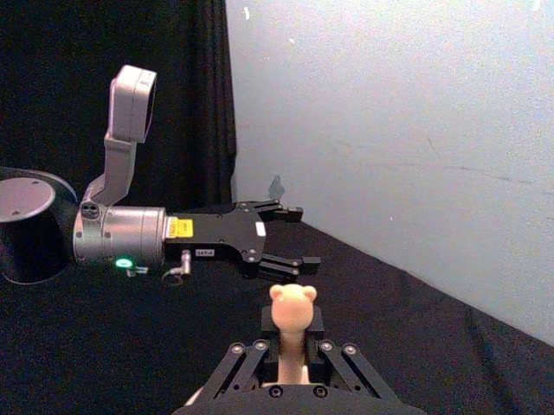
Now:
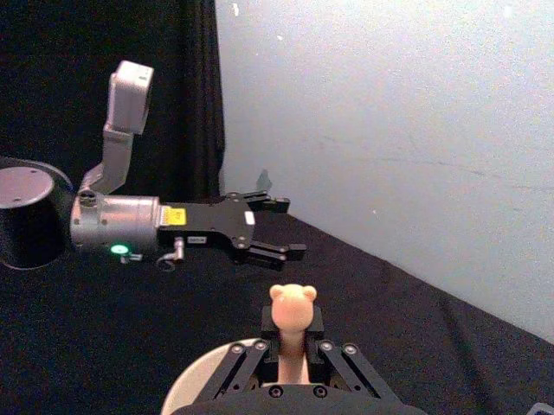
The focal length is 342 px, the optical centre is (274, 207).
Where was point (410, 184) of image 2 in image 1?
[430, 191]
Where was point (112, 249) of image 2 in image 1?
[117, 263]
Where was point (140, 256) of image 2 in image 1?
[146, 269]
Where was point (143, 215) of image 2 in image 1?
[148, 227]
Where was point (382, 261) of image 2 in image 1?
[400, 271]
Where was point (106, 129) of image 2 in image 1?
[107, 138]
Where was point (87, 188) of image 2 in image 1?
[90, 199]
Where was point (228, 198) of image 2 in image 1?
[239, 208]
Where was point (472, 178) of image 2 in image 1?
[497, 184]
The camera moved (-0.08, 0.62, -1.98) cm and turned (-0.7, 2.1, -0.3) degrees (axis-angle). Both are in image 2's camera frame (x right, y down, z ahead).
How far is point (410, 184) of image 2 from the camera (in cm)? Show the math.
Match in image 1: (430, 191)
Lens distortion: small
With the camera's turn undone = (430, 191) rotated by (0.7, -2.1, 0.3) degrees = (415, 188)
Shift in x = 415 - 410 = 5 px, too small to triangulate
Depth: about 51.9 cm
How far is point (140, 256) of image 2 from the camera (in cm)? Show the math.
Match in image 1: (146, 269)
Lens distortion: small
With the camera's turn undone = (146, 269) rotated by (0.7, -2.1, 0.3) degrees = (131, 265)
Shift in x = 131 - 140 = -9 px, too small to triangulate
Depth: about 35.4 cm
